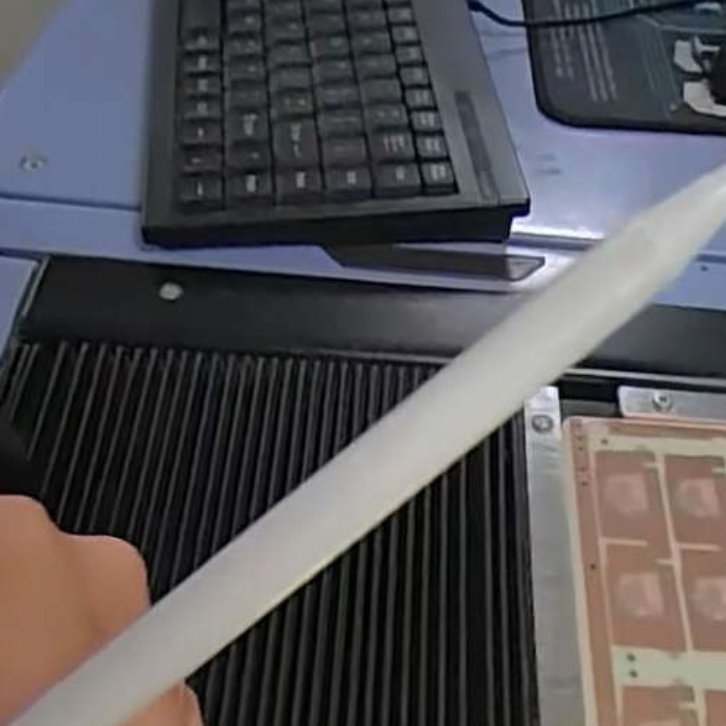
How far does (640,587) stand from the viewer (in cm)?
30.0

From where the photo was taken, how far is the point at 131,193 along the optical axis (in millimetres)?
397

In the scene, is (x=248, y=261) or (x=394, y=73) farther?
(x=394, y=73)

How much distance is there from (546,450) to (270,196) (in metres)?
0.141

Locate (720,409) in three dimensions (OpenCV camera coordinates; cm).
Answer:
(12.8, 1.6, 34.7)

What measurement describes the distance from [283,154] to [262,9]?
0.346 feet

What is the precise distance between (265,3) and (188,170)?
12.2 centimetres

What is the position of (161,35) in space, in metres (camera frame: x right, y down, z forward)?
(-0.090, -0.147, 0.454)

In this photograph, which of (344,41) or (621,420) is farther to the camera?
(344,41)

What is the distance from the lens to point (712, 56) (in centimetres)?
48.8

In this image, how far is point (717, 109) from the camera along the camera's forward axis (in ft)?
1.550

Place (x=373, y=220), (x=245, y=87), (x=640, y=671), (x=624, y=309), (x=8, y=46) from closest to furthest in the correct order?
1. (x=624, y=309)
2. (x=640, y=671)
3. (x=373, y=220)
4. (x=245, y=87)
5. (x=8, y=46)

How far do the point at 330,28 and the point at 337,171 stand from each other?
0.104m

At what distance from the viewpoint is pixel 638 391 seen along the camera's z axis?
35.0cm

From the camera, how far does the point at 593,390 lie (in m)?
0.357

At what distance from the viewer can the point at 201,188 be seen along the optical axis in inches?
14.91

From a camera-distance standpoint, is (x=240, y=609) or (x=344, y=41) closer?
(x=240, y=609)

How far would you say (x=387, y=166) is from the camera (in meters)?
0.383

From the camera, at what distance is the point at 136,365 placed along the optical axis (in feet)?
1.146

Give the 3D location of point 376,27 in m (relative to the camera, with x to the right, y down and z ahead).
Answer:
(0.007, -0.152, 0.450)

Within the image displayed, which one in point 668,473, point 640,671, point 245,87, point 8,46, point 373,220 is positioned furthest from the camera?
point 8,46

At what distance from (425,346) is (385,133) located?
0.305ft

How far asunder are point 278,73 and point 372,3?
0.067m
